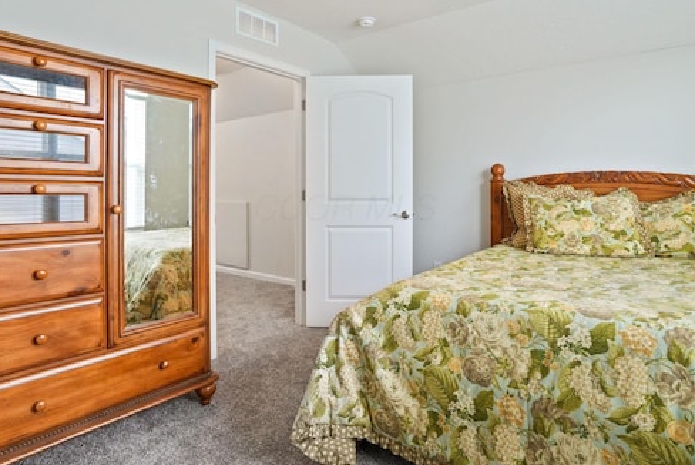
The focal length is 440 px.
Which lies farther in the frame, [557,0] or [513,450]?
[557,0]

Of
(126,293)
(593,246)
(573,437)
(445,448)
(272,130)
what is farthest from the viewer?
(272,130)

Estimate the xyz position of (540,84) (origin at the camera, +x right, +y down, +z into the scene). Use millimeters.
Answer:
(1477, -1132, 3277)

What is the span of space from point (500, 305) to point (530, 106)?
241cm

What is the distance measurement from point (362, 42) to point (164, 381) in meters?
2.83

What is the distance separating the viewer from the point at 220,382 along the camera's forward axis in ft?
8.16

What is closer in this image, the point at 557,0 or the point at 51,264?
the point at 51,264

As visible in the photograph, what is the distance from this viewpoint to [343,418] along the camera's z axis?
1675 mm

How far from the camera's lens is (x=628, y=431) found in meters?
1.23

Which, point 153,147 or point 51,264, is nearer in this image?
point 51,264

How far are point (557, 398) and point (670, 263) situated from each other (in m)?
1.58

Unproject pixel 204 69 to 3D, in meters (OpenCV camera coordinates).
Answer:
(-0.89, -1.02, 2.65)

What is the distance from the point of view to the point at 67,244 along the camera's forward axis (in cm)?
169

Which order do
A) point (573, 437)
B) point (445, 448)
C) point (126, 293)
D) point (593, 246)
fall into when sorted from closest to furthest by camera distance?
point (573, 437)
point (445, 448)
point (126, 293)
point (593, 246)

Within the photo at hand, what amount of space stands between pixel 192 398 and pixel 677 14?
3.54 metres

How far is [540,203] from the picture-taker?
2.88 metres

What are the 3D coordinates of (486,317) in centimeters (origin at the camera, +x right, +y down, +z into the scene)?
(46, 28, 148)

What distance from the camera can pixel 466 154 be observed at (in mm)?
3650

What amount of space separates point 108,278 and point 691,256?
3.12 m

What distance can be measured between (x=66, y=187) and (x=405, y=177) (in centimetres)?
233

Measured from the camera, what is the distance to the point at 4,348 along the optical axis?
155 centimetres

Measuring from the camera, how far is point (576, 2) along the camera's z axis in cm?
263

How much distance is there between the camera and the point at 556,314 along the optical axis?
4.54ft
